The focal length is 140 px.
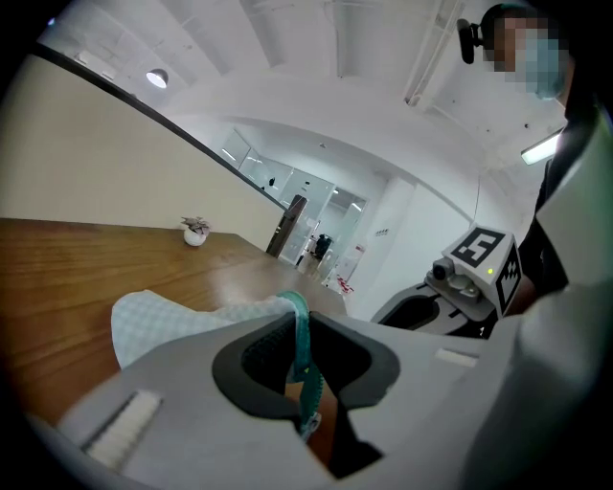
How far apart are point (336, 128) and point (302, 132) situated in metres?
0.504

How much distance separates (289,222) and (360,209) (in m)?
2.528

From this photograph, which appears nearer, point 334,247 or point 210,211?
point 210,211

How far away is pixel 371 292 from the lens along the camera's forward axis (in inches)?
61.03

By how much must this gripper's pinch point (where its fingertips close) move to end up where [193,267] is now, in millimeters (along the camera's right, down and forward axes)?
(-246, 2, 162)

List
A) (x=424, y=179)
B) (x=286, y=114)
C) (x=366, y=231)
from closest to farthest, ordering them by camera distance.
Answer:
(x=424, y=179)
(x=286, y=114)
(x=366, y=231)

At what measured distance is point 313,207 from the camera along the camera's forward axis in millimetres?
3597

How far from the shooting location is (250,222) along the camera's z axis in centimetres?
80.2

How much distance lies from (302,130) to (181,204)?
6.859 feet

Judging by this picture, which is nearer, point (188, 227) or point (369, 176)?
point (188, 227)

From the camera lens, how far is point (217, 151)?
107.97 inches

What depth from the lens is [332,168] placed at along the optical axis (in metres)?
3.421

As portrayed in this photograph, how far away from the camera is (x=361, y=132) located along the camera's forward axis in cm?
157.0

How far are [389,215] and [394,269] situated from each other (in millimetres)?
1047

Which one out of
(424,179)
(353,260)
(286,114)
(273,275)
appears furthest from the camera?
(353,260)

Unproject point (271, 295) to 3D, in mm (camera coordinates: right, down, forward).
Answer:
(-77, 132, 343)

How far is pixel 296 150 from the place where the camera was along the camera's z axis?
356.5 centimetres

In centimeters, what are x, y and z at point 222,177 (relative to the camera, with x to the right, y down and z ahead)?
(-29.2, -23.7, 46.4)

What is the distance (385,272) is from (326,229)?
2.394 metres

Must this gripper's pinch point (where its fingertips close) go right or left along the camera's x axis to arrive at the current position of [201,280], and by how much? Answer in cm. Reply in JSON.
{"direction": "left", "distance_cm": 21.0}

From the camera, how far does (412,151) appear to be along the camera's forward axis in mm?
1444

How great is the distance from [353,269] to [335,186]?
2.121 m

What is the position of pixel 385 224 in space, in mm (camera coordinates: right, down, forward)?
(1331, -287, 2125)

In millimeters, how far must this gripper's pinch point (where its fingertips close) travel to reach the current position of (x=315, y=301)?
341

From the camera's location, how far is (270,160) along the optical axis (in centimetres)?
383.5

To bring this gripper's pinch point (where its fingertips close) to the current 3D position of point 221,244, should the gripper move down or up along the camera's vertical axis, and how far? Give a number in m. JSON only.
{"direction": "up", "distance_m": 0.045}

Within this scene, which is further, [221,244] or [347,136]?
[347,136]
